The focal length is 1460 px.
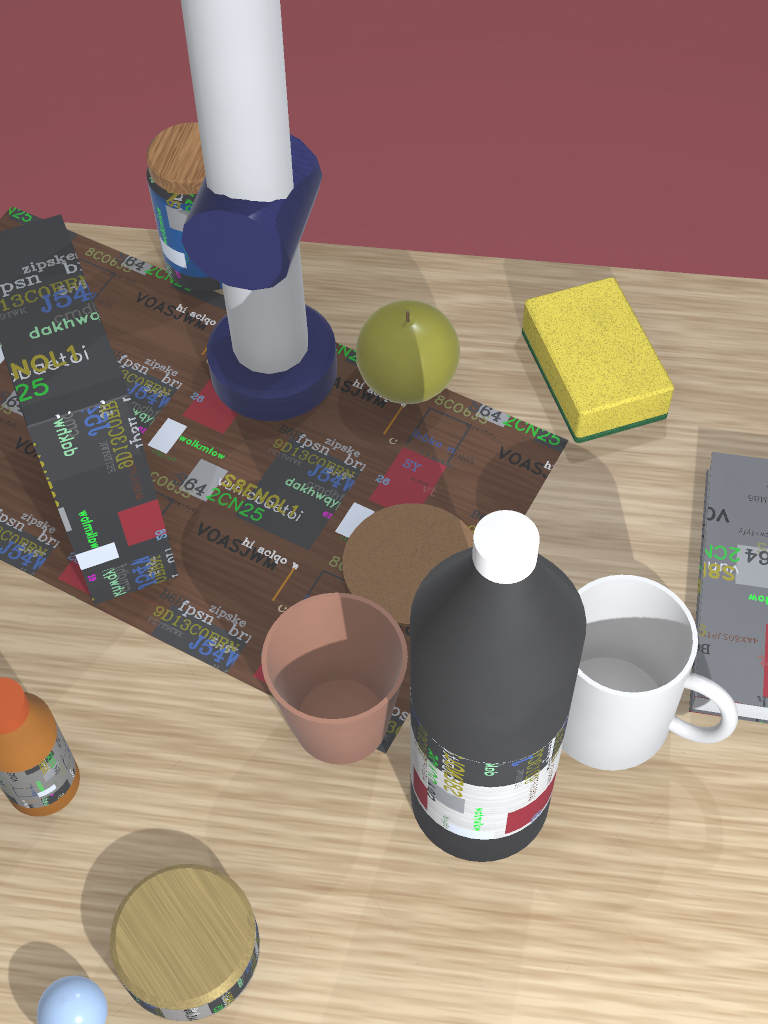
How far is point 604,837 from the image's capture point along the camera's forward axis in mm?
909

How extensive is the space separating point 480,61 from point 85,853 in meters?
1.63

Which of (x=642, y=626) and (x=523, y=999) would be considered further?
(x=642, y=626)

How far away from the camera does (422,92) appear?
7.187 ft

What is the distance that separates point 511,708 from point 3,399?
0.55m

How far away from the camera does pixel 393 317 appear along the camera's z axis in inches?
41.19

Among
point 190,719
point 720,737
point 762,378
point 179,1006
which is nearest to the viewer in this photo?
point 179,1006

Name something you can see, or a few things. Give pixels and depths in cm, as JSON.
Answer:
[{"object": "cup", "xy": [336, 673], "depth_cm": 96.0}, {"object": "sponge", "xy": [596, 360], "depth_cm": 106.3}]

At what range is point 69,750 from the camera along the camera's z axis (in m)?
0.91

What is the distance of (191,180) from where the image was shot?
3.450 feet

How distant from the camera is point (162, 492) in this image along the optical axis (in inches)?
41.42

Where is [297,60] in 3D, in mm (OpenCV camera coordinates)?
(-132, -691, 2233)

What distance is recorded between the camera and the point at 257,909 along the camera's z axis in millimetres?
888

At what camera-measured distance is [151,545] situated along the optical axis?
970 millimetres

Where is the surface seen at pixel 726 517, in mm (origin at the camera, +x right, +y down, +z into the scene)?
(236, 4, 1006)

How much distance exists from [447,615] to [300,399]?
401mm

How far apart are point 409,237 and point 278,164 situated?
1147 mm

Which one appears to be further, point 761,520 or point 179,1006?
point 761,520
